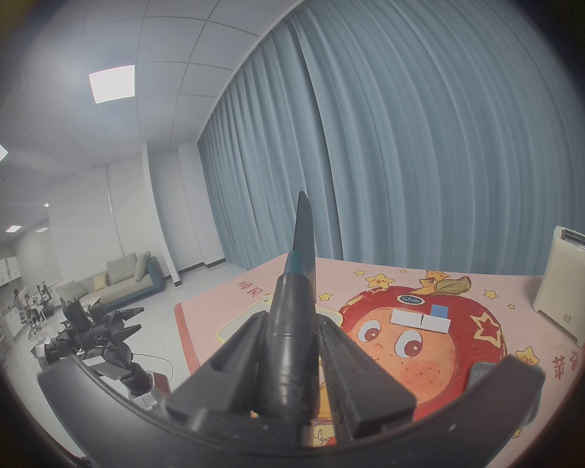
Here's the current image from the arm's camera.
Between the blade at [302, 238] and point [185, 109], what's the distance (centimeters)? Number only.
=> 314
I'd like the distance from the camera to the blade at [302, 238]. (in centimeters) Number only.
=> 12
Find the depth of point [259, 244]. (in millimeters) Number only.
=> 2102
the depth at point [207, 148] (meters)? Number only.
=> 2.69
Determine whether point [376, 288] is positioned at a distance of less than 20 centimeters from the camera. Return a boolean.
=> false
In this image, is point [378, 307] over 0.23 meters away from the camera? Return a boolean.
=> true
